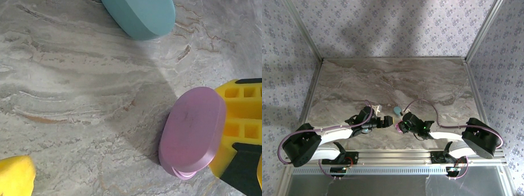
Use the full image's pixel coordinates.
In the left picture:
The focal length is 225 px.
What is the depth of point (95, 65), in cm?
14.3
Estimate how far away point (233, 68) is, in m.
0.273
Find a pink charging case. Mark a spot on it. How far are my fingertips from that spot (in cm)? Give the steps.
Where the fingertips would meet: pixel (144, 166), depth ≈ 9.3 cm
Pink charging case: pixel (193, 130), depth ≈ 14.4 cm
Forward = object depth - fingertip depth = 14.4 - 9.3 = 5.1 cm
Right of the fingertips ≈ 3.2 cm
Down from the fingertips ≈ -0.4 cm
Distance = √(forward² + right² + down²) = √(5.1² + 3.2² + (-0.4)²) = 6.0 cm
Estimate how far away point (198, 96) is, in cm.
15.7
